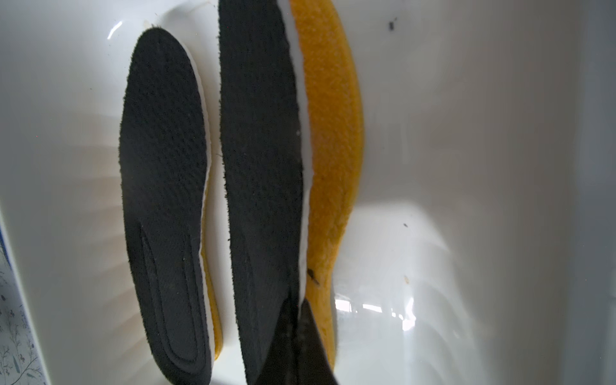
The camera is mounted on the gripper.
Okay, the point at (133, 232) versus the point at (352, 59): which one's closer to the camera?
point at (352, 59)

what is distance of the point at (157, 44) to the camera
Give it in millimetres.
126

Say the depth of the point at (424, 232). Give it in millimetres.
111

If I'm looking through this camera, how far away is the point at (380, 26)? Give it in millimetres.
102

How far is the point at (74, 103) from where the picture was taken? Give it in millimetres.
146

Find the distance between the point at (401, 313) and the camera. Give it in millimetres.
123

